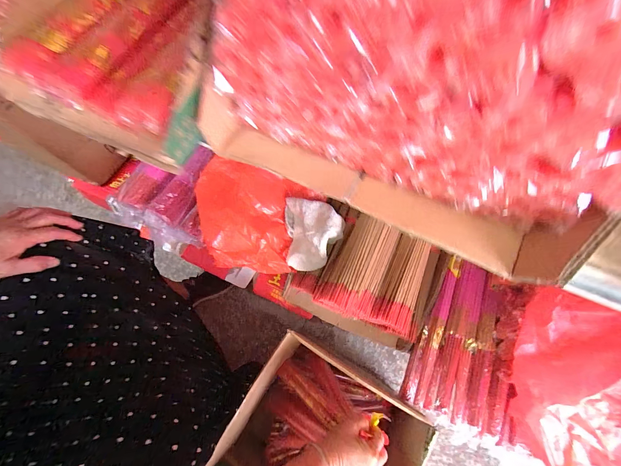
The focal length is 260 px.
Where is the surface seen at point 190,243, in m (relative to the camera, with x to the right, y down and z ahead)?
(-0.349, 0.031, 0.765)

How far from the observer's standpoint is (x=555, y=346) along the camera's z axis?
416 millimetres

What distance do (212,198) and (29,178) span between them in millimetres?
1400

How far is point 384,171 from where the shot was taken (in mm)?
222

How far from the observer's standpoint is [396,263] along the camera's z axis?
574 millimetres

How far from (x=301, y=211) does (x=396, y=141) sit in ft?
1.35

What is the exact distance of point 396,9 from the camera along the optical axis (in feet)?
0.34

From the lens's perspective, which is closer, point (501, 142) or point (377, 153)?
point (501, 142)

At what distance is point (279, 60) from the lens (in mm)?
164

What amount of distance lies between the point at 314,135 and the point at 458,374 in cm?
53.8

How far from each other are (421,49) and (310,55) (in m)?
0.07

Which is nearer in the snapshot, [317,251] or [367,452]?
[367,452]

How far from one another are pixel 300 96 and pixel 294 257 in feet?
1.42

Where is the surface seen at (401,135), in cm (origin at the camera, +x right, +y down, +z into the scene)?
(6.0, -6.5, 17.4)

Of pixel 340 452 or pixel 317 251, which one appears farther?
pixel 317 251

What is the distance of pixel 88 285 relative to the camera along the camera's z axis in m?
0.44

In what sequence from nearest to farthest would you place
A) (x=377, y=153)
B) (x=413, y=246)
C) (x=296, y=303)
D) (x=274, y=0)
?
1. (x=274, y=0)
2. (x=377, y=153)
3. (x=413, y=246)
4. (x=296, y=303)

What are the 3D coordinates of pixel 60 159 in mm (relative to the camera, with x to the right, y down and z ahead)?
(-803, -236, 845)

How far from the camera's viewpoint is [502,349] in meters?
0.48

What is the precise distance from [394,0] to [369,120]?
0.08 m

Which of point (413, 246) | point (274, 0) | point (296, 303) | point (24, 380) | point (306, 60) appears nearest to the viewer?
point (274, 0)

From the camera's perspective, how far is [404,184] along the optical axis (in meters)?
0.23

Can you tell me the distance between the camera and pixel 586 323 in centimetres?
40.0
